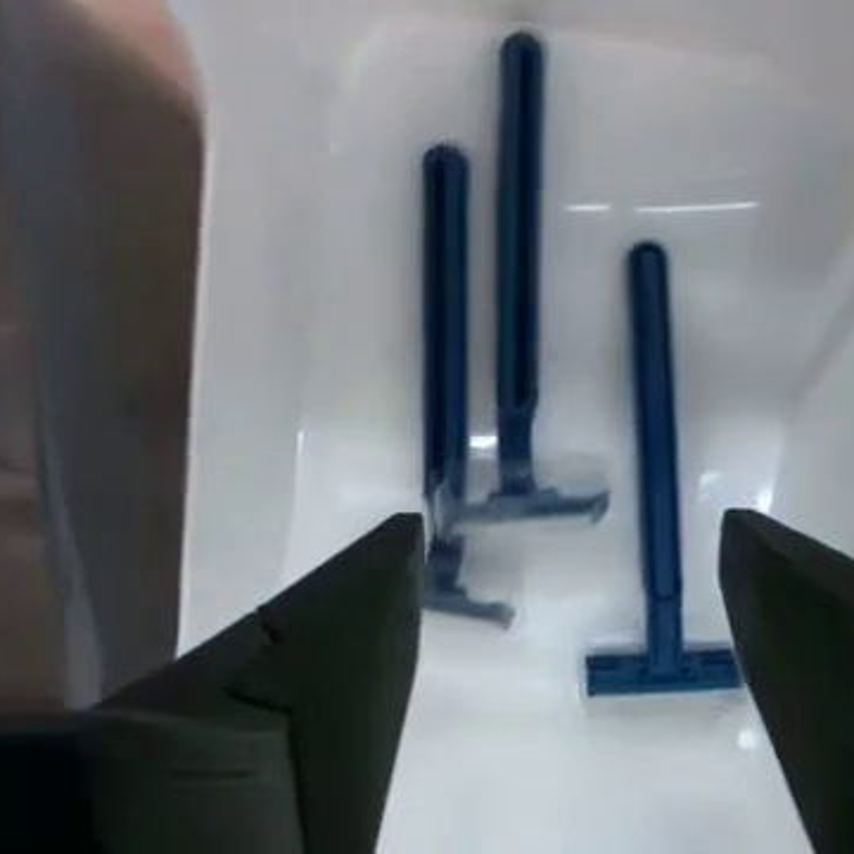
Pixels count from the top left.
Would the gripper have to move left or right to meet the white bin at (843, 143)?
That's right.
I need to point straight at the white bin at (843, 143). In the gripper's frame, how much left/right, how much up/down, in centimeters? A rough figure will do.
The gripper should go 7 cm to the right and 5 cm up.
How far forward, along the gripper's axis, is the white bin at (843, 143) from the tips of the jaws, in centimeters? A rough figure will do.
Roughly 10 cm.
